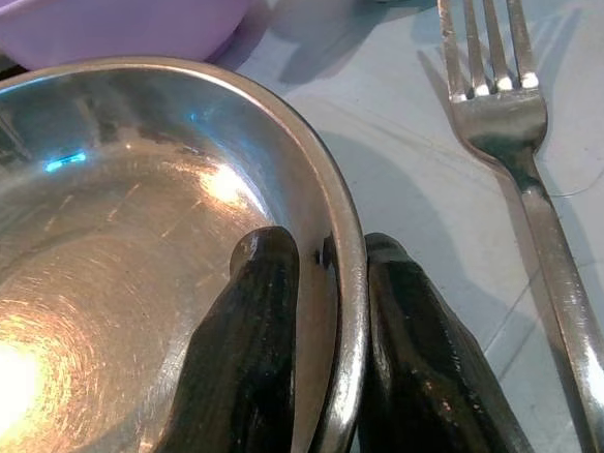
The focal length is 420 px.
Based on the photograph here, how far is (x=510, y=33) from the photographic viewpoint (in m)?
0.139

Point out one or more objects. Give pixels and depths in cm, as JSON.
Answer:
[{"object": "fork", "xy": [507, 126], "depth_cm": 12.0}]

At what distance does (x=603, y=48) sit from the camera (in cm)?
12.8

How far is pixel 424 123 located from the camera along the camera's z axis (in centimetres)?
13.7

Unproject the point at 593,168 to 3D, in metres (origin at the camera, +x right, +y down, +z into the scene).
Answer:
(0.075, -0.015, 0.110)

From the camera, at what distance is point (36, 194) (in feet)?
0.500

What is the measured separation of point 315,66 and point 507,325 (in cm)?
12.4

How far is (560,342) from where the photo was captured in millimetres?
90

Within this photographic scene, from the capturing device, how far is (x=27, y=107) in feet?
0.470

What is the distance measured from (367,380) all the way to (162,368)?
6.3 centimetres

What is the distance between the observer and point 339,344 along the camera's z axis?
0.072 metres

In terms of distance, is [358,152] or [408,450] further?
[358,152]

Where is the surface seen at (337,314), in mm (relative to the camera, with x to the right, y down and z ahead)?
(6, 16, 77)

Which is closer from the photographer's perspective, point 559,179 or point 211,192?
point 559,179

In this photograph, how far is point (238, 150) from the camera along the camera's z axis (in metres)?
0.132

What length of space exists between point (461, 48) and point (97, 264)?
143 millimetres

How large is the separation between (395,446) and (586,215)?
0.076 metres

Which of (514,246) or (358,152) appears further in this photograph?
(358,152)
